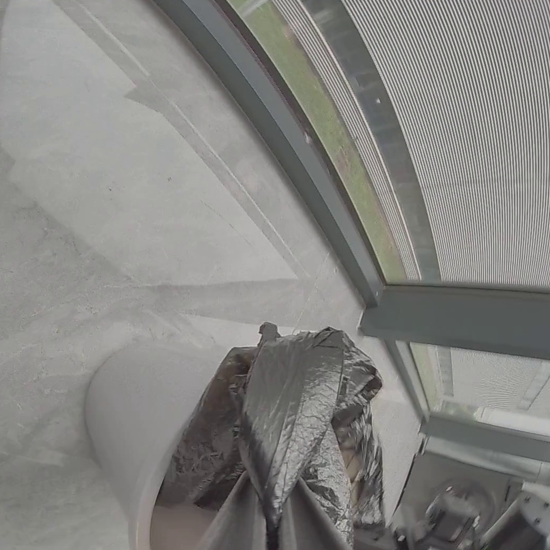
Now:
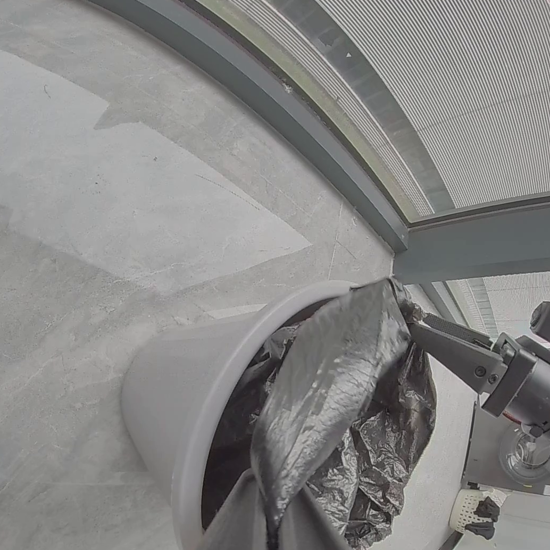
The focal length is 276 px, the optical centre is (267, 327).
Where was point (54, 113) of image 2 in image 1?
[88, 108]
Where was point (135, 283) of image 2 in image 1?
[124, 292]
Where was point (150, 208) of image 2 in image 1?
[153, 225]
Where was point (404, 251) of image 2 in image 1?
[375, 307]
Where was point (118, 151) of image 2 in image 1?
[137, 162]
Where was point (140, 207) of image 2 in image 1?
[144, 222]
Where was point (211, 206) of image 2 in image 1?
[208, 234]
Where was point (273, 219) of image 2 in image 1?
[262, 257]
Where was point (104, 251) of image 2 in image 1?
[102, 256]
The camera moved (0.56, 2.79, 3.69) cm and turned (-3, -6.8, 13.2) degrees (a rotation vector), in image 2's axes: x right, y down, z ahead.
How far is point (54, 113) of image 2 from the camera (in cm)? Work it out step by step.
Same point in image 1: (88, 108)
Lens distortion: too large to triangulate
Depth by eye ≈ 22.3 cm
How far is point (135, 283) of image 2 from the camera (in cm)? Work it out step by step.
Same point in image 1: (124, 292)
Lens distortion: too large to triangulate
Depth by eye ≈ 30.3 cm
